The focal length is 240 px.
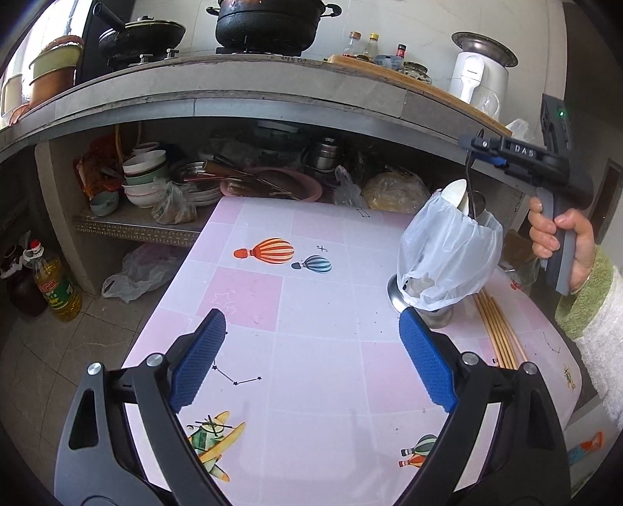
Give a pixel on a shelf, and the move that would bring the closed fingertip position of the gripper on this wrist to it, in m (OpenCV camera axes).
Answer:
(136, 225), offset (-0.504, -0.097, 0.412)

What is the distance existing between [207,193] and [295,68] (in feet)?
1.462

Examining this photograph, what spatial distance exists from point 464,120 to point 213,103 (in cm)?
47.9

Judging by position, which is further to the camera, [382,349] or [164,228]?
[164,228]

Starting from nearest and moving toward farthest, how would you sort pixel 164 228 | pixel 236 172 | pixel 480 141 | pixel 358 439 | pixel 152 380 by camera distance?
pixel 152 380, pixel 358 439, pixel 480 141, pixel 164 228, pixel 236 172

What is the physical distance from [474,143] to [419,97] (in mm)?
181

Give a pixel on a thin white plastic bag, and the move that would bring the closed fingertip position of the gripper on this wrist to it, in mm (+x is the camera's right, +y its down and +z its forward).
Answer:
(448, 253), offset (146, -29, 98)

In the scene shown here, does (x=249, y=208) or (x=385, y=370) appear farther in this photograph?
(x=249, y=208)

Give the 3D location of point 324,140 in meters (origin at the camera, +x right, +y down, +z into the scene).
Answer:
(0.042, -0.386, 0.802)

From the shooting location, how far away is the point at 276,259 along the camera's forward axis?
367 millimetres

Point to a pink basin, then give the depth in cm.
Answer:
(280,183), 63.9 cm

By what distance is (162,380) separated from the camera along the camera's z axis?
60mm

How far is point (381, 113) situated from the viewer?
349 millimetres

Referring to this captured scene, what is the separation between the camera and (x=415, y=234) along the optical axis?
0.278 m

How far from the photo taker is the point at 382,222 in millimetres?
518

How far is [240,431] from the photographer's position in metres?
0.157

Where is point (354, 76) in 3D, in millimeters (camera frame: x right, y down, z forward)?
(66, -277, 309)

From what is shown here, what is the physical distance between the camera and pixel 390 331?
0.290 m

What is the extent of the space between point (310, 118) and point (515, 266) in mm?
1276

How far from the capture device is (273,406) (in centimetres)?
18.8
